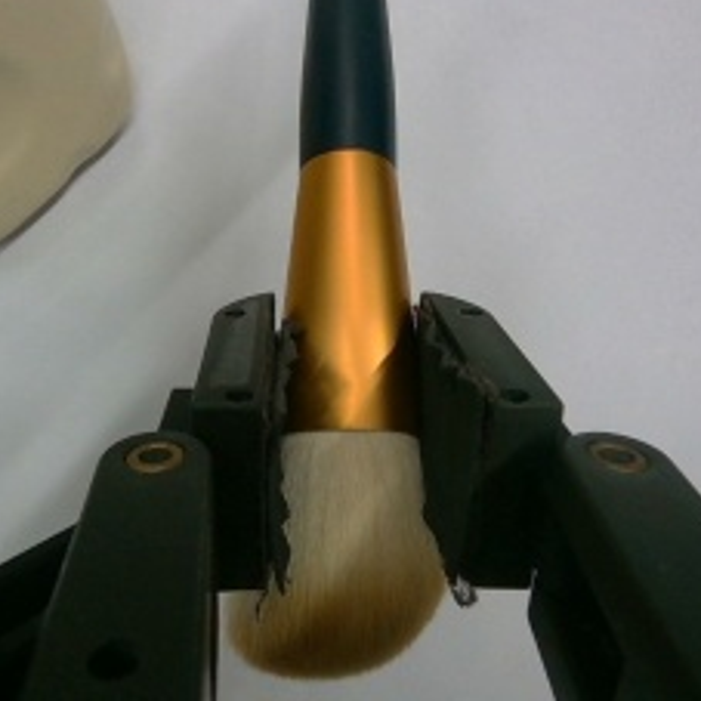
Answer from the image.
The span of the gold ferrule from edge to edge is two centimetres.
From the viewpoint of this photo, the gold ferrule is ten centimetres away.
